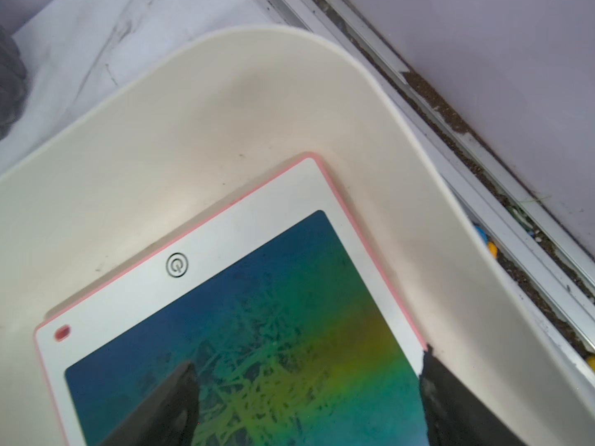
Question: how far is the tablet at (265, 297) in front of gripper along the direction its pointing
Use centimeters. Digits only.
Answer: 5.4

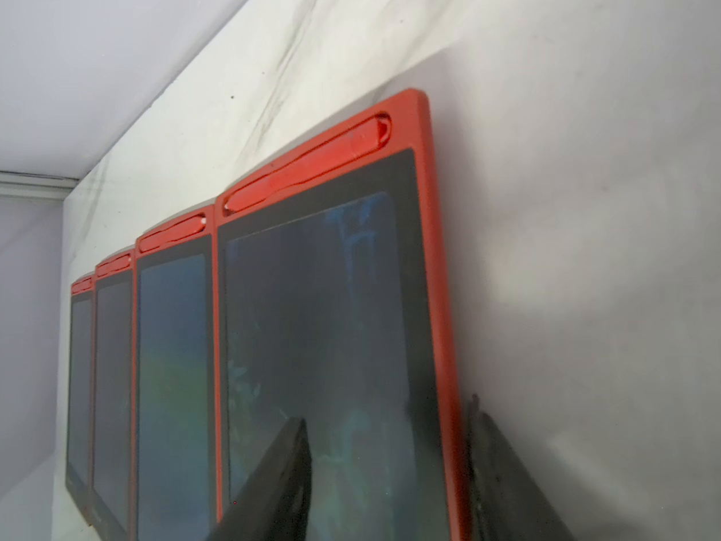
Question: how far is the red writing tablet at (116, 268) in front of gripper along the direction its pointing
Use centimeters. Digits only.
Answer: 21.8

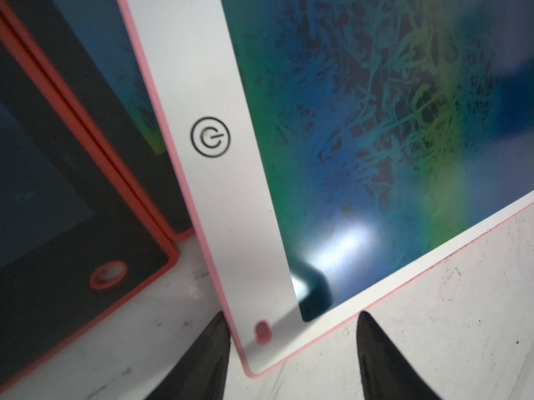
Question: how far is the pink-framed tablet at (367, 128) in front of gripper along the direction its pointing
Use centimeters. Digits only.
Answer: 3.9

